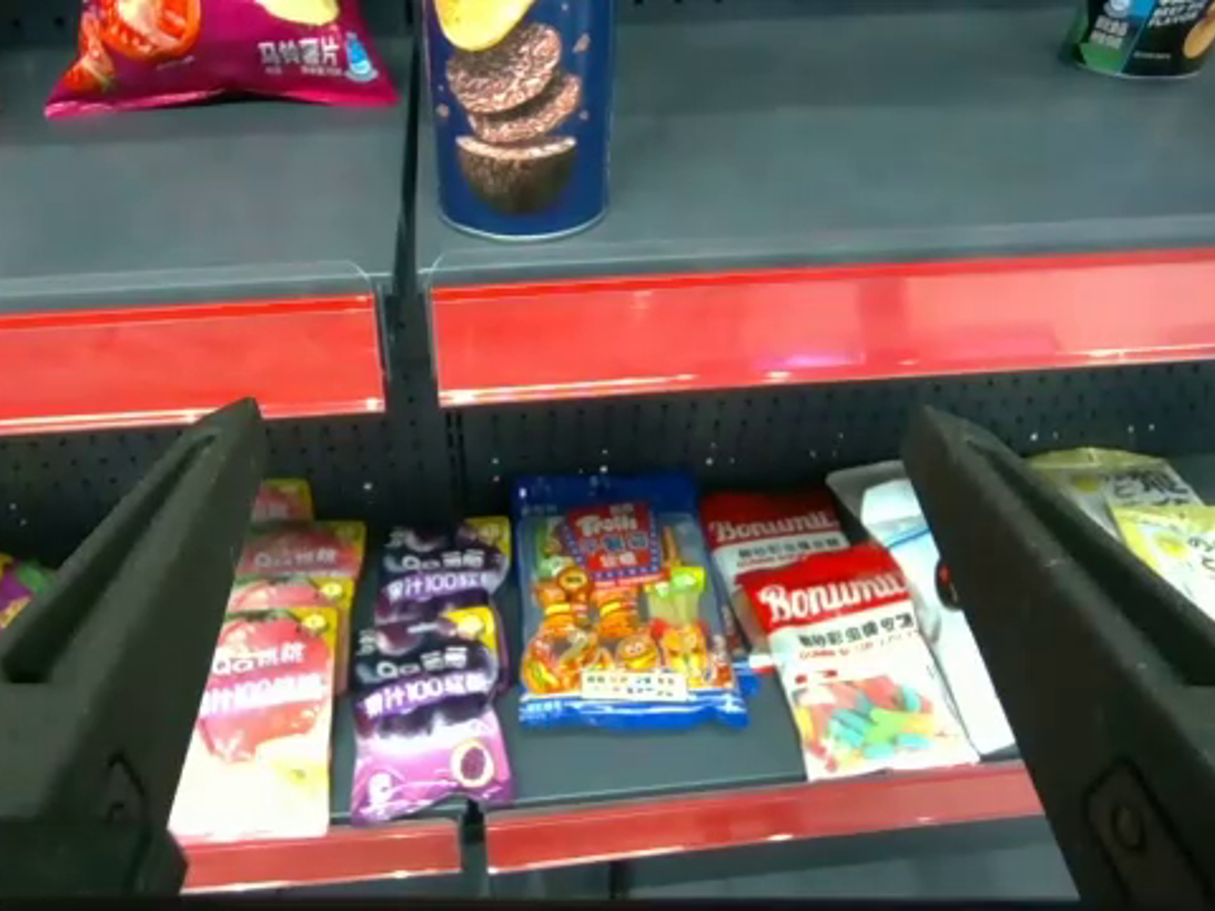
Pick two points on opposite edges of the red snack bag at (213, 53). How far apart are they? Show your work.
Real span ≈ 13.9 cm
Opposite edges: (80, 58), (373, 48)
Apparent span = √((373 - 80)² + (58 - 48)²) = 293 px
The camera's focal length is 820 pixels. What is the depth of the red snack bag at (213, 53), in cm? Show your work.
Distance from the camera = focal length × real span / apparent span = 820 × 13.9 / 293 = 38.9 cm
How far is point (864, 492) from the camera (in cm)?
68.6
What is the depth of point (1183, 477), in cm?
80.7
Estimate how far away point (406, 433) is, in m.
0.70
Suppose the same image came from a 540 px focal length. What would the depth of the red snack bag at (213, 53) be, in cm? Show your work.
Distance from the camera = focal length × real span / apparent span = 540 × 13.9 / 293 = 25.6 cm
